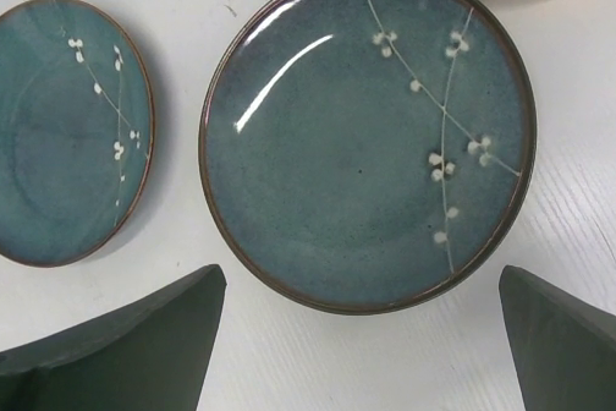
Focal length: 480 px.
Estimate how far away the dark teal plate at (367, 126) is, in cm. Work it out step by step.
Actual span ≈ 21.8 cm
Edges: (199, 138), (534, 138)
Span in pixels = 534 − 199 = 335 px
Distance from the camera = focal length × actual span / span in pixels = 480 × 21.8 / 335 = 31.2 cm
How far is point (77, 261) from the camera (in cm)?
36.7
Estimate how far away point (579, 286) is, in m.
0.295
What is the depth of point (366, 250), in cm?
31.4
